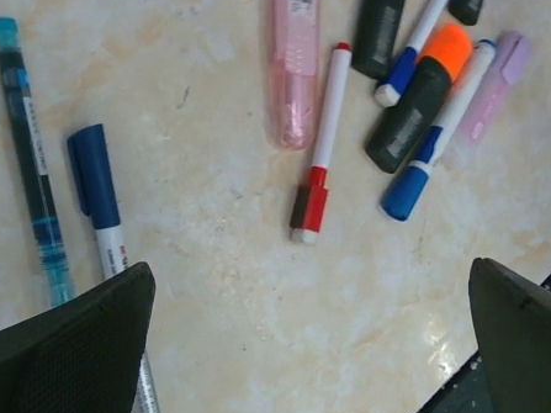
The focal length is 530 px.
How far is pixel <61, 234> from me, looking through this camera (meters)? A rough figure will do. 0.22 m
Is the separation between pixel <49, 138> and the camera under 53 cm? yes
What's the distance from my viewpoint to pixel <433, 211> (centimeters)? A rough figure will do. 34 cm
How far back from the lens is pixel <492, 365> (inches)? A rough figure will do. 5 in
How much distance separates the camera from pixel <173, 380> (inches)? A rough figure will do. 10 in
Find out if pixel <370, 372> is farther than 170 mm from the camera yes
